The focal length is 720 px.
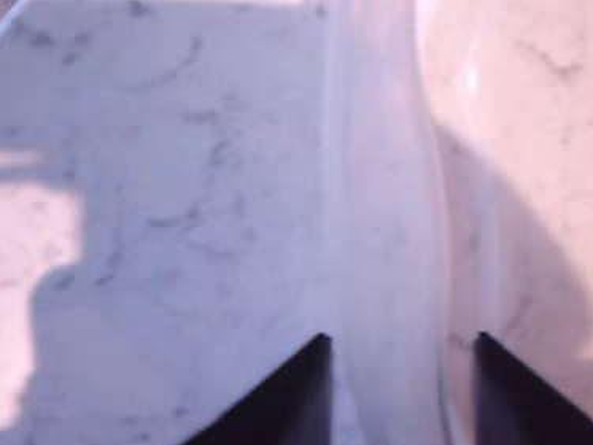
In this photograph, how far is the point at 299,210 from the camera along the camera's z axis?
0.15m

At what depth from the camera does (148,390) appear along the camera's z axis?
0.15 metres

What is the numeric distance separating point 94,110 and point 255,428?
81mm

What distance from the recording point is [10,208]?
0.15m

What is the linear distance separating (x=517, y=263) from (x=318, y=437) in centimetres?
6.9

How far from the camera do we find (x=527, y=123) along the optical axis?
0.537 feet

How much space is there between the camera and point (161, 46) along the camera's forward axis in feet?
0.50

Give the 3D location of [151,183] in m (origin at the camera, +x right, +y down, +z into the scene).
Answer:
(-0.029, -0.008, 0.151)

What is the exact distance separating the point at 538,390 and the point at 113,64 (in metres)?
0.10

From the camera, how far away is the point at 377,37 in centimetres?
16.0

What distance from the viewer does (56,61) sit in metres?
0.15

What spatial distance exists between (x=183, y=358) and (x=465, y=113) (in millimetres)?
81

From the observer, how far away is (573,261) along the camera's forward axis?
0.536ft

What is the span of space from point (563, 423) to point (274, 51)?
0.10 m

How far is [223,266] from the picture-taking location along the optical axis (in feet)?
0.50

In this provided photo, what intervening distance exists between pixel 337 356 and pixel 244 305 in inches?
0.89

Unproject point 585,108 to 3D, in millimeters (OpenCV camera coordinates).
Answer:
(69, -27, 166)

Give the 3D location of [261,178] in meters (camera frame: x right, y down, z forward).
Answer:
(-0.007, -0.009, 0.154)
